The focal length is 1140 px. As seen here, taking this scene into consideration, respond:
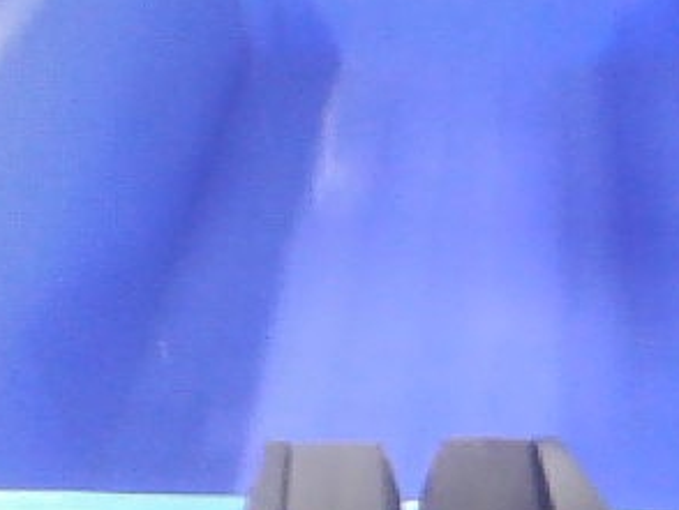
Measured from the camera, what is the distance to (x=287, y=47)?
678 mm

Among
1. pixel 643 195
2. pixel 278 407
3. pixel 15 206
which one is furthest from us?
pixel 643 195

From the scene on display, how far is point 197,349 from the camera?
1.663ft

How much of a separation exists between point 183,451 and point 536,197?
0.220 metres

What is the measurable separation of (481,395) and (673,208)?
0.509 feet

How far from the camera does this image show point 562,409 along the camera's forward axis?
1.518 ft

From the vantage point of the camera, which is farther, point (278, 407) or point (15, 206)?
point (278, 407)

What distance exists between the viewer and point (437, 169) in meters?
0.593

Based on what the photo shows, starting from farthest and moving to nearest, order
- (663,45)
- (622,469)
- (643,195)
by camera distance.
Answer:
(663,45) → (643,195) → (622,469)

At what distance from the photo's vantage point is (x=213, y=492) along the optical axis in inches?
17.60

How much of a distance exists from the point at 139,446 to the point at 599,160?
276mm

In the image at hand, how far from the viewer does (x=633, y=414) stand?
1.498 ft

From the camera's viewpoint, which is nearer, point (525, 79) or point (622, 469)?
point (622, 469)

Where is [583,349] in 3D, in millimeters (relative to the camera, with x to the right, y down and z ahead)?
(105, 41, 487)

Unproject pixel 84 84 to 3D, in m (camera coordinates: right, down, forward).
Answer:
(-0.100, -0.067, 0.453)

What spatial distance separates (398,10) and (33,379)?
33.8 cm

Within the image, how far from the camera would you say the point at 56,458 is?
1.401 feet

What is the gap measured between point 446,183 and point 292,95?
0.123m

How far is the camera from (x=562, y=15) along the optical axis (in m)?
0.643

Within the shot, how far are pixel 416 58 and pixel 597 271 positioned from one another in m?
0.207

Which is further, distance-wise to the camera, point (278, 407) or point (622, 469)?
point (278, 407)

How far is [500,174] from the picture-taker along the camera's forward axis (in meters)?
0.585

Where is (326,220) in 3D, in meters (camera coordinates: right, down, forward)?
(-0.006, -0.017, 0.568)
